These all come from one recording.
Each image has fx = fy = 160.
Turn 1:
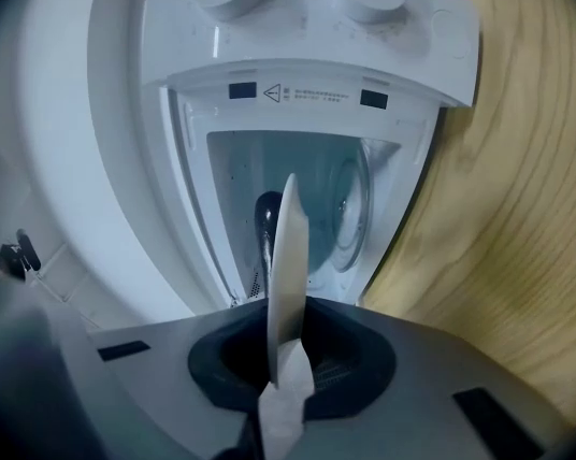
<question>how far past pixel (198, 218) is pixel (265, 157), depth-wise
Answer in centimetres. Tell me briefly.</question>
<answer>16.3 centimeters.</answer>
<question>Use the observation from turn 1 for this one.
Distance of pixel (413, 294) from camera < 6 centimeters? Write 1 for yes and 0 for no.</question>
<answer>0</answer>
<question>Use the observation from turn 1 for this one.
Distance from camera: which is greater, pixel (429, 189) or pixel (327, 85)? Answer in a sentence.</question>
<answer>Pixel (429, 189) is the more distant one.</answer>
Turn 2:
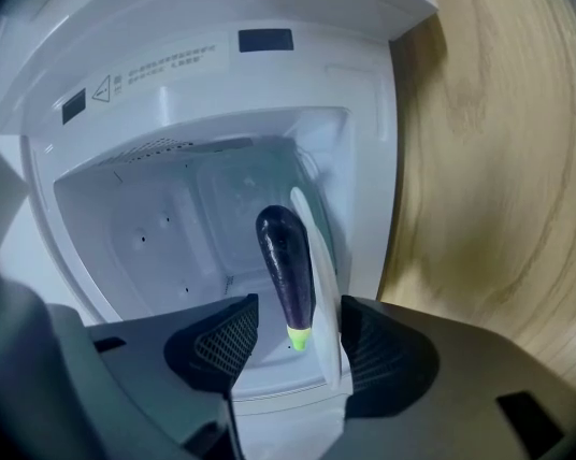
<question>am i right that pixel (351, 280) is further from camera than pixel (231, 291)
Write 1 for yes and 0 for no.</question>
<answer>0</answer>
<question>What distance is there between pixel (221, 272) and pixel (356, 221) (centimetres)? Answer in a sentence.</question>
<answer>They're about 33.4 centimeters apart.</answer>
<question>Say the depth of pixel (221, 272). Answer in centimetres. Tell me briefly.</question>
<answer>Estimated at 34.9 centimeters.</answer>
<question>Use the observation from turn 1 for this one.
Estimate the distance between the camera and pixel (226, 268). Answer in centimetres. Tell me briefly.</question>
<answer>About 24.6 centimeters from the camera.</answer>
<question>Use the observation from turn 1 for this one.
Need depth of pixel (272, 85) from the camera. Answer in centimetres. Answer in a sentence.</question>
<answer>The camera is 9.4 centimeters from pixel (272, 85).</answer>
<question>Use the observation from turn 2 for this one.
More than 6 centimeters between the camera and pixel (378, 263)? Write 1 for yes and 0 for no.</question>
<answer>1</answer>
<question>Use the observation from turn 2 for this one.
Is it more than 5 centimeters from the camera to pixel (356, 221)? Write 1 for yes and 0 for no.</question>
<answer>1</answer>
